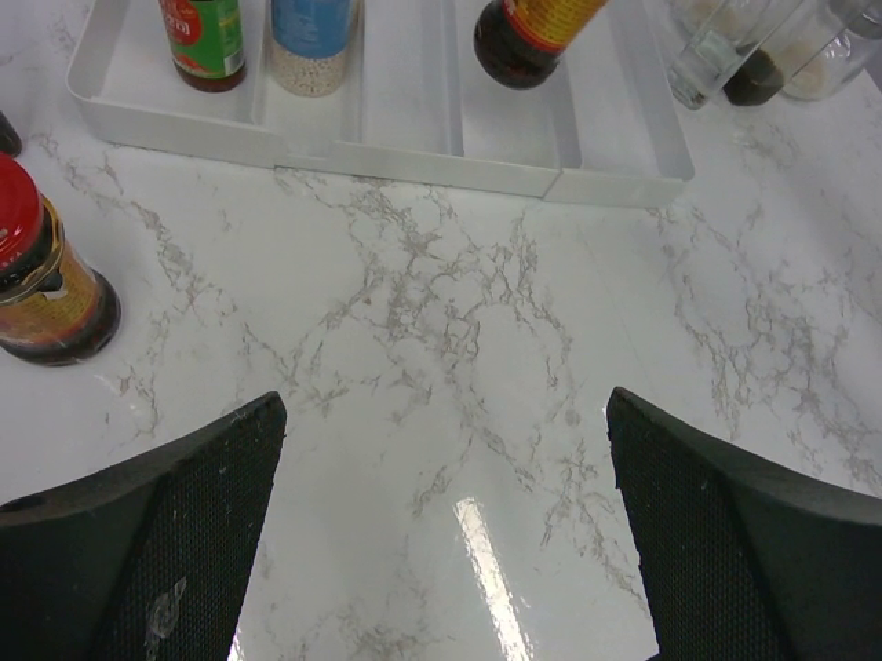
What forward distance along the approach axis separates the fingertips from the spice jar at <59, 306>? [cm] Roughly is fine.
11
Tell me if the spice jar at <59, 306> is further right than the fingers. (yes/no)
no
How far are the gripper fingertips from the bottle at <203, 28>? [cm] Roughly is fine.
36
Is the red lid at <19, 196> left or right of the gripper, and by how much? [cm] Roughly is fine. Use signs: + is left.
+18
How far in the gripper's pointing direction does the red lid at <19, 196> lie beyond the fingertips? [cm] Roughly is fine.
11
